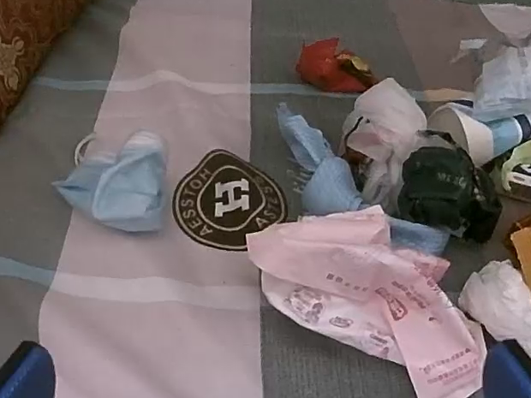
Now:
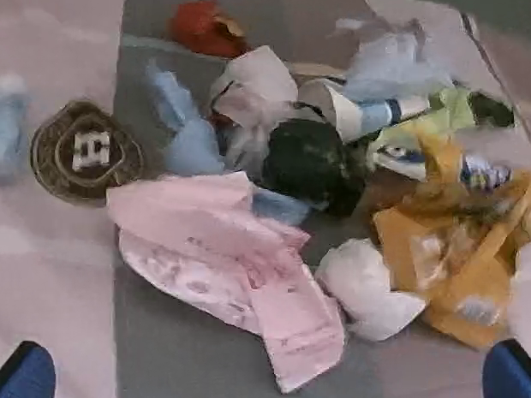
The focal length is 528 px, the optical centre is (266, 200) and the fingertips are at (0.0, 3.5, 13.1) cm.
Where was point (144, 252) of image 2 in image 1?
[286, 291]
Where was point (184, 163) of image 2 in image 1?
[322, 202]
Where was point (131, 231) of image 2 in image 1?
[272, 273]
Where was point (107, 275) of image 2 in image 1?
[254, 316]
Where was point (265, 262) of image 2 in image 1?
[404, 293]
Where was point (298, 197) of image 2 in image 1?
[435, 225]
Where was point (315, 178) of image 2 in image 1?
[448, 205]
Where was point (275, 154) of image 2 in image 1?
[409, 185]
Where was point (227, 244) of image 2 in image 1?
[366, 278]
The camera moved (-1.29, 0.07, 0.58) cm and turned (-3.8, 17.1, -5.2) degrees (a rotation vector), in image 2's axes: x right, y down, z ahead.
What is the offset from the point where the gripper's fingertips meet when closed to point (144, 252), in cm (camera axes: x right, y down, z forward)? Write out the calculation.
In image 1: (286, 291)
Lens distortion: too large to triangulate
Depth by eye: about 25.9 cm
Right of the camera: about -6.2 cm
Down from the camera: about 2.6 cm
From the fingertips = (right, down, depth) - fingertips = (-6.2, 2.6, 25.9) - (0.0, 3.5, 13.1) = (-6.2, -0.9, 12.8) cm
Is that point where the fingertips would close? no
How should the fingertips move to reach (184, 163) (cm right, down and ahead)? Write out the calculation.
In image 1: (322, 202)
Lens distortion: small
With the camera's turn undone = (322, 202) rotated by (3.8, -17.1, 5.2) degrees = (164, 164)
Parallax in x = 164 - 184 = -20 px
Pixels from centre = 164 - 266 = -102 px
Depth = (focal length * move right - pixels from centre * move ahead) / parallax = (528 * (-1.29) - (-102) * 0.58) / (-20) = (-681.12 - (-59.16)) / (-20) = -621.96 / (-20) = 31.1 cm
Right of the camera = (x - centre x) * depth / focal length = (184 - 266) * 31.1 / 528 = -4.8 cm
Down from the camera = (y - centre y) * depth / focal length = (163 - 200) * 31.1 / 528 = -2.2 cm
From the fingertips = (right, down, depth) - fingertips = (-4.8, -2.2, 31.1) - (0.0, 3.5, 13.1) = (-4.8, -5.7, 18.0) cm
Is that point where the fingertips would close? no
